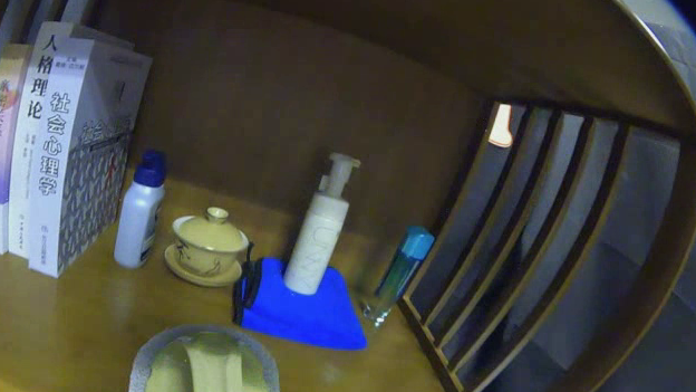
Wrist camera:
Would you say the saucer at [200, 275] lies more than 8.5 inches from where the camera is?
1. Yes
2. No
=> 1. Yes
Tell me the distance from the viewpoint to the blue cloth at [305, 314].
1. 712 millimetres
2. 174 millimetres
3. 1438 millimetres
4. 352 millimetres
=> 4. 352 millimetres
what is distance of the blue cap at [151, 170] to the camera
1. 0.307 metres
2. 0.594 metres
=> 1. 0.307 metres
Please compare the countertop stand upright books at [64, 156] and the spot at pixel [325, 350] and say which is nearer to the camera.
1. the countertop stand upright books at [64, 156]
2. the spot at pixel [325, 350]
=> 1. the countertop stand upright books at [64, 156]
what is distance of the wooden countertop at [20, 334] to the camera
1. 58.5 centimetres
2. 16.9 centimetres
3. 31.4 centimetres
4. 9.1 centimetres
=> 2. 16.9 centimetres
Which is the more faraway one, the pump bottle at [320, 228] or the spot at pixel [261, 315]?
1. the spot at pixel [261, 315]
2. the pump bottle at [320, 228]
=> 2. the pump bottle at [320, 228]
